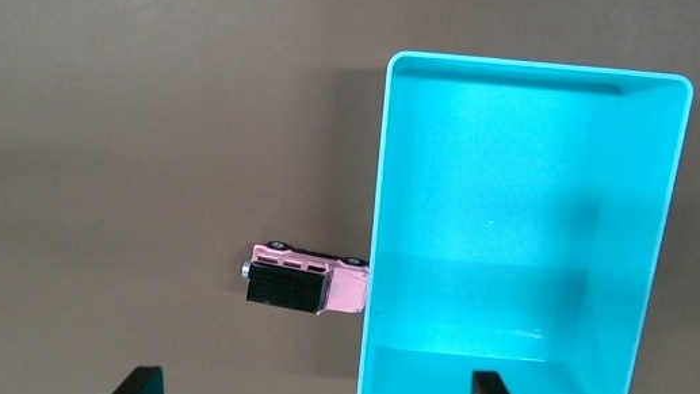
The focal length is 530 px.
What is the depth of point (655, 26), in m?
0.487
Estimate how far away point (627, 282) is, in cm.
47.4
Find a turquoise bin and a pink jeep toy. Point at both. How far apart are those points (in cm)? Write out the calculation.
Turquoise bin: at (526, 173), depth ≈ 52.3 cm
Pink jeep toy: at (291, 278), depth ≈ 51.0 cm
Offset across the image ≈ 25.3 cm
Depth offset = 52.3 - 51.0 = 1.3 cm
Straight-line distance = √(offset across the image² + depth offset²) = √(25.3² + 1.3²) = 25.3 cm
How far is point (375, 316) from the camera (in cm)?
55.9
